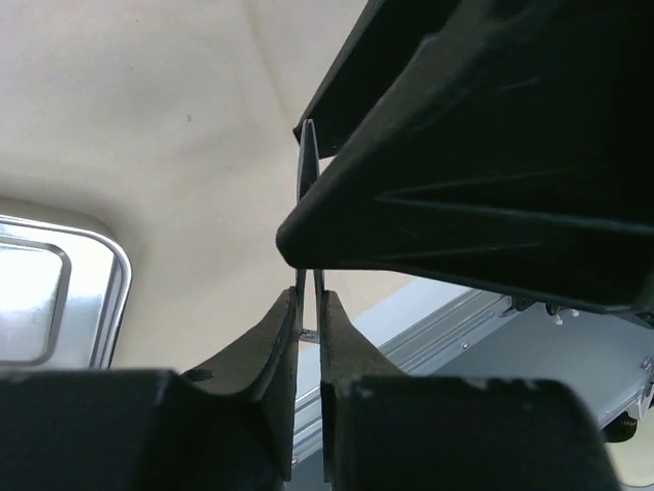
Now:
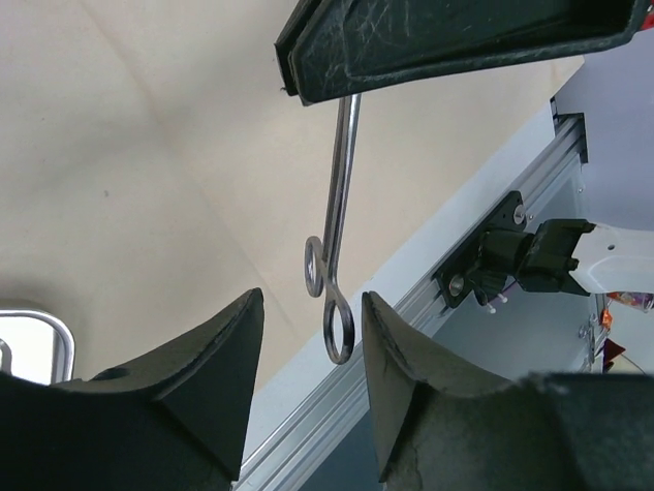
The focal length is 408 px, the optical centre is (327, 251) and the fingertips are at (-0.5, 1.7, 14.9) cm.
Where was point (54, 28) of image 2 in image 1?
out of view
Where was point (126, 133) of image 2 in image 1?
[220, 52]
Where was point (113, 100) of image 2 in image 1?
[213, 10]
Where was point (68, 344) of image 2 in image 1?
[126, 272]
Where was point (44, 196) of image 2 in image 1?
[126, 110]
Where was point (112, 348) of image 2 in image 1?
[167, 281]
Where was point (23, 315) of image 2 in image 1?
[87, 236]
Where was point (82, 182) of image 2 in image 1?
[166, 101]
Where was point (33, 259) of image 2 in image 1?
[104, 176]
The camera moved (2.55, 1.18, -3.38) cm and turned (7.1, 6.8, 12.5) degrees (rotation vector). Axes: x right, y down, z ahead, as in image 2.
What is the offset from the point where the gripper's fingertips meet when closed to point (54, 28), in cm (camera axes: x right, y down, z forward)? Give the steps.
Match in image 1: out of view, so can't triangulate
Estimated depth ≈ 25.0 cm
Right of the camera ≈ -17.0 cm
Down from the camera ≈ -13.9 cm
From the fingertips = (right, down, depth) − fingertips = (-17.0, -13.9, 25.0) − (-0.5, 1.7, 14.9) = (-16.5, -15.6, 10.1) cm
Between the fingers? no
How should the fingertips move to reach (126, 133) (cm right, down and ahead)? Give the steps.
Match in image 1: (220, 52)
Lens distortion: small, but there's too little parallax to triangulate reliably
Estimated depth ≈ 28.5 cm
Right of the camera ≈ -14.2 cm
Down from the camera ≈ -8.3 cm
From the fingertips = (right, down, depth) − fingertips = (-14.2, -8.3, 28.5) − (-0.5, 1.7, 14.9) = (-13.7, -10.0, 13.6) cm
Between the fingers? no
